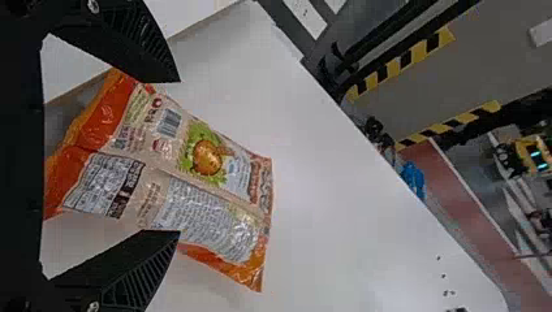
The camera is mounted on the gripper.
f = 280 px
**What's the depth of point 354,102 in this frame?
[A] 2.31 meters
[B] 5.04 meters**
[A]

**Find the depth of point 438,157.
[A] 3.25 meters
[B] 1.05 meters
[C] 2.23 meters
[D] 1.53 meters**
[A]

**distance from camera to point 370,99?
[A] 3.50 meters
[B] 2.26 meters
[C] 5.41 meters**
[B]

**Compute the depth of point 358,66 in camera coordinates.
[A] 2.62 meters
[B] 4.41 meters**
[A]

**What's the distance to point 518,141 from the camera position?
[A] 9.27 meters
[B] 5.23 meters**
[B]

